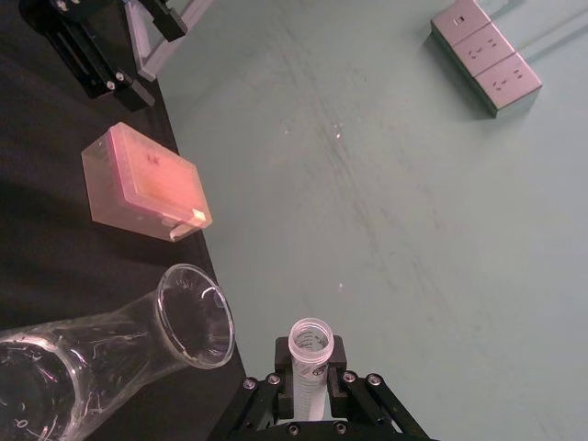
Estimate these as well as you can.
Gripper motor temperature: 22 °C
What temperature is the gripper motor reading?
The gripper motor reads 22 °C.
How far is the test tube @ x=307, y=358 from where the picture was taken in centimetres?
14.1 centimetres.
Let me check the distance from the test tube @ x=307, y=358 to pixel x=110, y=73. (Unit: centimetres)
19.3 centimetres.
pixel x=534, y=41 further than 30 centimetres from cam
Yes.
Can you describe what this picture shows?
A black gripper holds a clear plastic tube above a grey-green surface, with a clear flared container and a translucent box on a dark area to the left, a power outlet strip at the top right, and part of another black device at the top left.
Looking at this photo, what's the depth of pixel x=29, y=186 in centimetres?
28.6 centimetres.
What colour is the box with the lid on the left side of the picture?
The box is pink.
